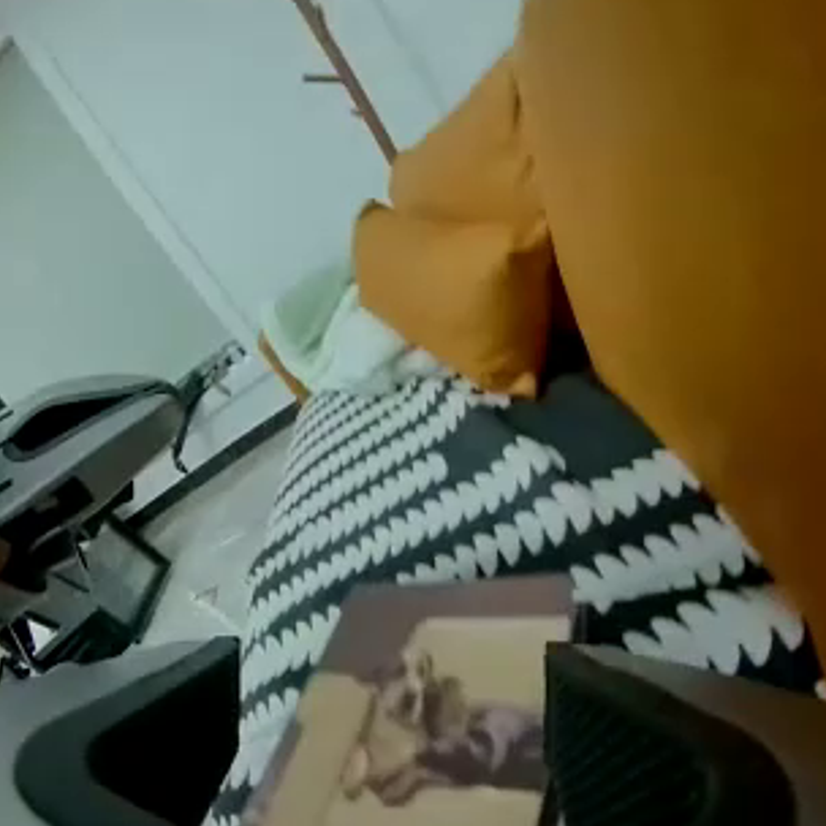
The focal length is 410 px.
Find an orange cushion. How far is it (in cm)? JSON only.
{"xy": [465, 289], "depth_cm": 37.2}
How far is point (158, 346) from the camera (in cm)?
210.6
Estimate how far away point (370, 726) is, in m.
0.19
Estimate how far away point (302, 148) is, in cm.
155.3
